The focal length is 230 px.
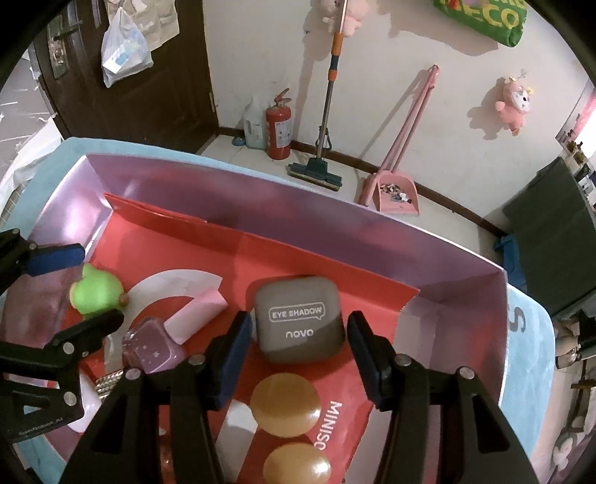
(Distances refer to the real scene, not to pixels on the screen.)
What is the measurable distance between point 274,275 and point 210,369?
8.2cm

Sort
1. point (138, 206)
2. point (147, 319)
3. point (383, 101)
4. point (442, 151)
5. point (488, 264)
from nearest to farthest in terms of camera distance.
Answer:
point (488, 264) → point (147, 319) → point (138, 206) → point (383, 101) → point (442, 151)

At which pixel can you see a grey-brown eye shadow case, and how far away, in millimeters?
[298,318], 118 millimeters

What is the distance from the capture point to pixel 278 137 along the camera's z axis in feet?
3.437

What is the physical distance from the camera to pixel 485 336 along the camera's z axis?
0.086 m

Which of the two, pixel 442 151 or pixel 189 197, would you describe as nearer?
pixel 189 197

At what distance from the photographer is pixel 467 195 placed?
0.996 metres

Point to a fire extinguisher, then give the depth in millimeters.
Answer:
(278, 128), 994 millimeters

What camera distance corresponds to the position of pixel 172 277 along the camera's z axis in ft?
0.472

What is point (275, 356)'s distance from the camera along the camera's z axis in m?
0.113

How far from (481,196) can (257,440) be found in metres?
1.427

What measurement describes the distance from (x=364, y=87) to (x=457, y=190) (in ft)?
2.426

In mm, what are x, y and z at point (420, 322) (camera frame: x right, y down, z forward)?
(87, 46, 143)

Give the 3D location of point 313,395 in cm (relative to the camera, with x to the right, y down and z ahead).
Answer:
(0.8, 7.2, 10.4)

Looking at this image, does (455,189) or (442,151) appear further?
(455,189)

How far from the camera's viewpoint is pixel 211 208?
129mm

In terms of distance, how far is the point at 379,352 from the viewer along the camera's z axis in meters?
0.079

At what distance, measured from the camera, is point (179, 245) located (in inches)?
6.00

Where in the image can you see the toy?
(95, 296)

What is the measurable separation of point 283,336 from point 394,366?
0.062 m
